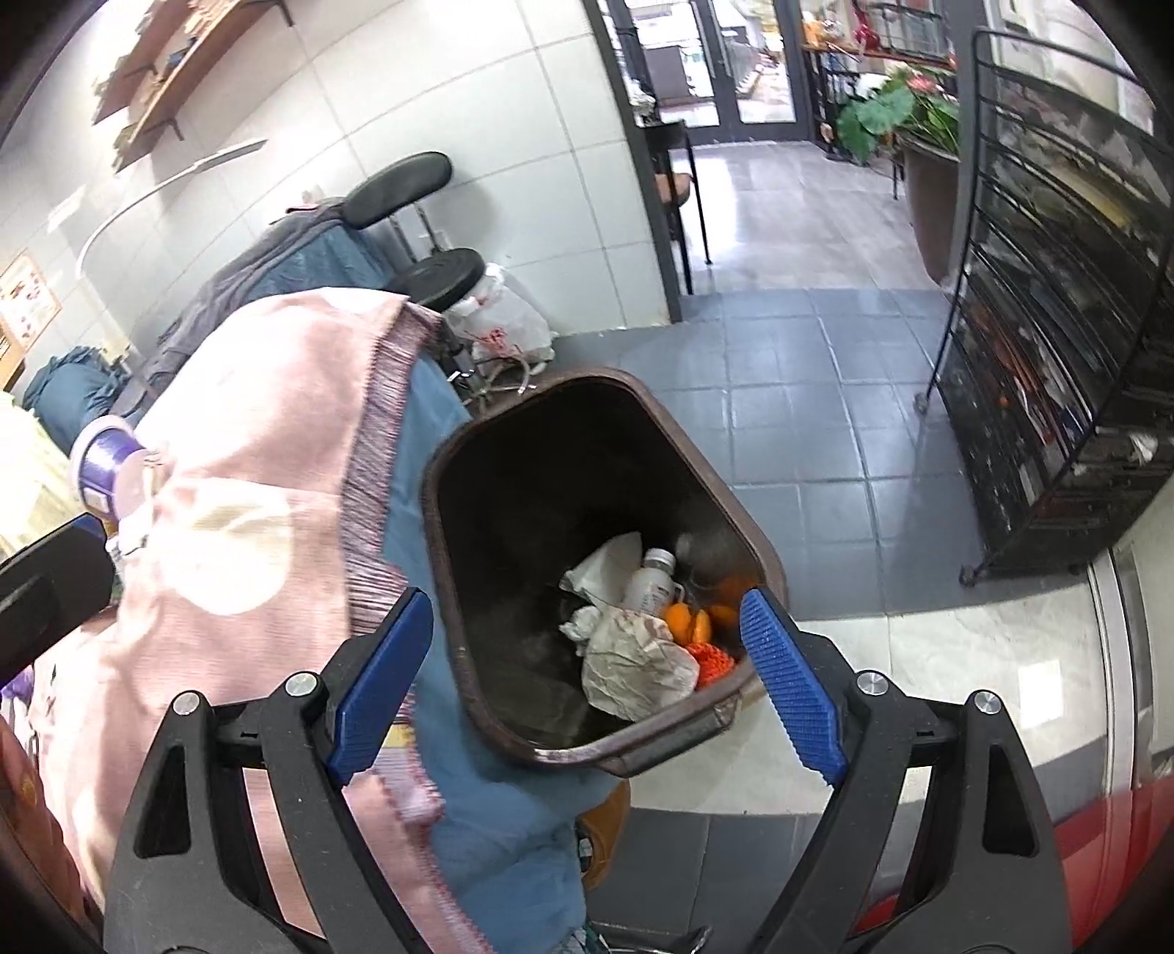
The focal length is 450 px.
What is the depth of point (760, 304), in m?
1.254
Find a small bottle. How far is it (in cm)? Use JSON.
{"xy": [650, 591], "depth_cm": 51.1}
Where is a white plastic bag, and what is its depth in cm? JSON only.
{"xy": [503, 326], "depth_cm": 114.7}
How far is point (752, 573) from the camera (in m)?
0.270
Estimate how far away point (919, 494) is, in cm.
74.4
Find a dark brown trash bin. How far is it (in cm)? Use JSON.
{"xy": [585, 461], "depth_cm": 46.8}
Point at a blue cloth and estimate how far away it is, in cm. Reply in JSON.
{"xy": [503, 839], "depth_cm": 17.3}
